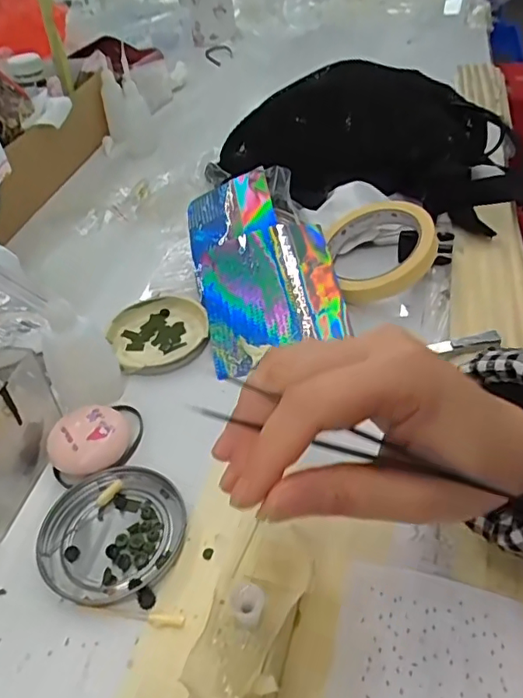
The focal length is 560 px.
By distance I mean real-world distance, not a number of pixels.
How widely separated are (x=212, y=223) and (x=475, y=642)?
353 millimetres

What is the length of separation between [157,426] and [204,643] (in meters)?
0.154

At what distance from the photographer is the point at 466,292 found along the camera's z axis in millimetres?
443

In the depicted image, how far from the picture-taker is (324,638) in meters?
0.261

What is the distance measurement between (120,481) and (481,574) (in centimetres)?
20.4

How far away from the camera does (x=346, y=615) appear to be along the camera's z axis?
0.877ft

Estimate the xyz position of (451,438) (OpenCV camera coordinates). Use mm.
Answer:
(69, 32, 200)

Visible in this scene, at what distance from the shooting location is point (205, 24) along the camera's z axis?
102.1 cm

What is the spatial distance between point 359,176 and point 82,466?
0.362 metres

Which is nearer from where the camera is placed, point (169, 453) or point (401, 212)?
point (169, 453)

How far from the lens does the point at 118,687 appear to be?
0.839 ft

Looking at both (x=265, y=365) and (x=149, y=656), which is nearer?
(x=265, y=365)

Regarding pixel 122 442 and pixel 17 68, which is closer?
pixel 122 442

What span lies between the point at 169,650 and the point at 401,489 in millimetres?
149

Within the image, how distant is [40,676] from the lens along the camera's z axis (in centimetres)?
26.2

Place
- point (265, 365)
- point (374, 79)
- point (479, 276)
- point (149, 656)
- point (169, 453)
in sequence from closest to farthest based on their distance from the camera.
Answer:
1. point (265, 365)
2. point (149, 656)
3. point (169, 453)
4. point (479, 276)
5. point (374, 79)

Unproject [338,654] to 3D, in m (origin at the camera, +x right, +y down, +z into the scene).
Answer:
(0.036, 0.140, 0.255)

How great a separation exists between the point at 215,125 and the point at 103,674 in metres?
1.074

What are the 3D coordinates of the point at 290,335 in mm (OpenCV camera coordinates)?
(22, -10, 410)

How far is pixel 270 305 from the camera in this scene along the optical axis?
1.392 feet

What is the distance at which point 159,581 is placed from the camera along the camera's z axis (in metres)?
0.289

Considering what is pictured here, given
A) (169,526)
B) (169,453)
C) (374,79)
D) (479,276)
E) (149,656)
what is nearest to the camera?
(149,656)

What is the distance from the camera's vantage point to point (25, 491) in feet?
1.101
